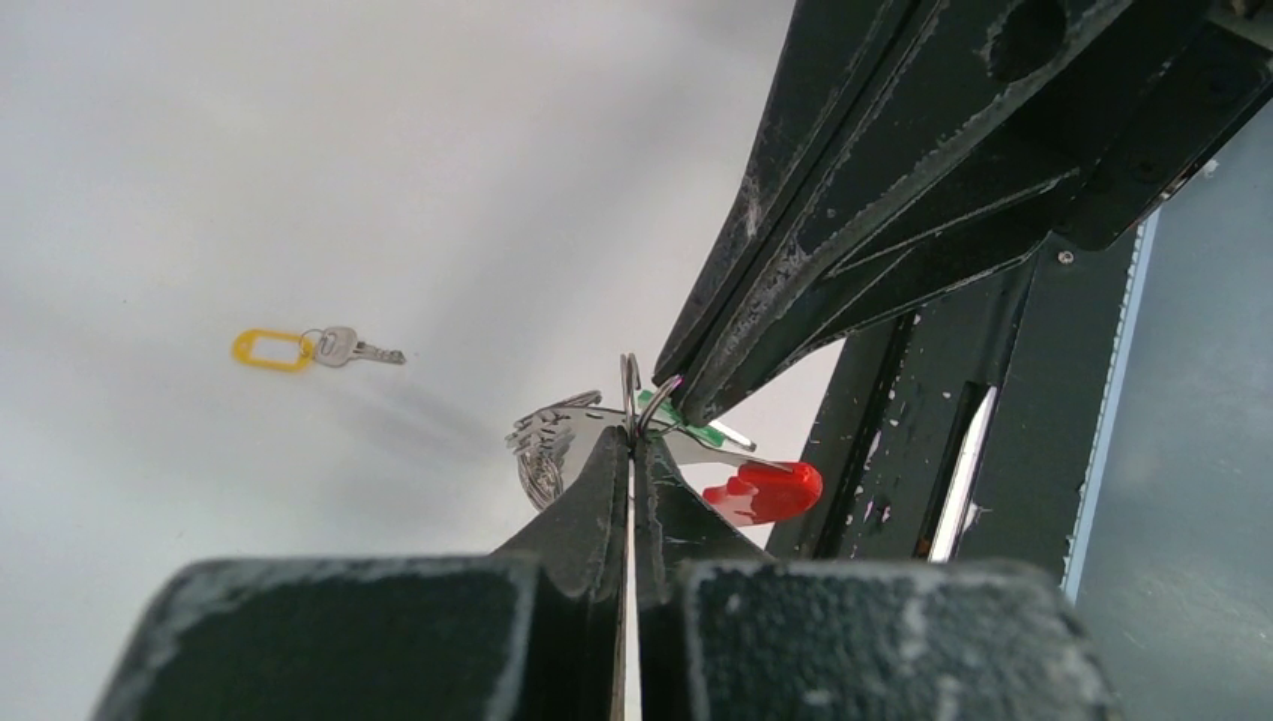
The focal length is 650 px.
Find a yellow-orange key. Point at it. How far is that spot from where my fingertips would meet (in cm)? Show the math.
Where the fingertips would meet: at (633, 440), depth ≈ 14.9 cm
Yellow-orange key: at (249, 337), depth ≈ 38.8 cm
Ahead = object depth − fingertip depth = 38.8 − 14.9 = 23.9 cm
Right of the fingertips ≈ -23.5 cm
Down from the fingertips ≈ -3.3 cm
Total distance = √(ahead² + right² + down²) = √(23.9² + (-23.5)² + (-3.3)²) = 33.7 cm
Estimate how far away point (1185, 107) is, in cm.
9.4
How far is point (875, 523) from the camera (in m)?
0.360
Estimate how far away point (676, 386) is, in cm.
12.3
